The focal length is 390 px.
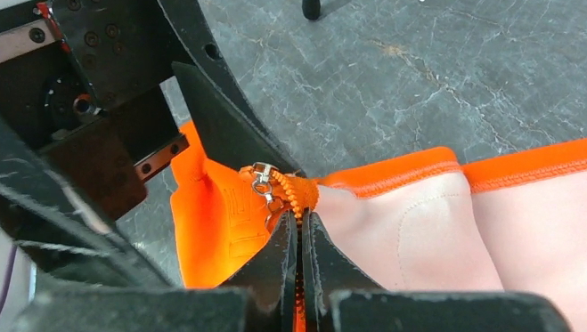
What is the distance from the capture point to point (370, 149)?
1.023 feet

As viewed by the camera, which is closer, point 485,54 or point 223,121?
point 223,121

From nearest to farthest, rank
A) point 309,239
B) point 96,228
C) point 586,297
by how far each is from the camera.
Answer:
point 309,239 < point 96,228 < point 586,297

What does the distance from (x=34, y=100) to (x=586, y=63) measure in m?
0.328

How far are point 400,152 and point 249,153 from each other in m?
0.151

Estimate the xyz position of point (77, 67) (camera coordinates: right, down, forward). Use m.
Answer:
(-0.092, -0.042, 0.167)

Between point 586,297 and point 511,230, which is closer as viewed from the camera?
point 586,297

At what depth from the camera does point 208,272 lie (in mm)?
322

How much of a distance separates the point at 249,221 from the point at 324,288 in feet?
0.704

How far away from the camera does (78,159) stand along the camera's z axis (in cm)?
17.4

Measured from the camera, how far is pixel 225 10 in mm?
468

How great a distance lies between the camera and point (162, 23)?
0.179 meters

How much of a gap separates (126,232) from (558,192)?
38.5 centimetres

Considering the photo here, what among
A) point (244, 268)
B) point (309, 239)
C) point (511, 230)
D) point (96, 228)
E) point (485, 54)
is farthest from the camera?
point (485, 54)

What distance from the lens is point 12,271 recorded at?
0.470 m

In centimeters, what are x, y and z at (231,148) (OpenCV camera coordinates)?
(-3.2, -0.9, 19.8)

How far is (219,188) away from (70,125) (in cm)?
16.2

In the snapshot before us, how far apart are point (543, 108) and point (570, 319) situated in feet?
0.453

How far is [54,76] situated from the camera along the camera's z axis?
0.552 ft

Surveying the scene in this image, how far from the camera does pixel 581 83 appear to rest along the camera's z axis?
256 millimetres

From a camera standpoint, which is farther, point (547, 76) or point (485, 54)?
point (485, 54)

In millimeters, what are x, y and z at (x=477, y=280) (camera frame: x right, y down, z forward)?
(113, 71, 230)

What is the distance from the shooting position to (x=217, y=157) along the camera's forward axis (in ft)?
0.702
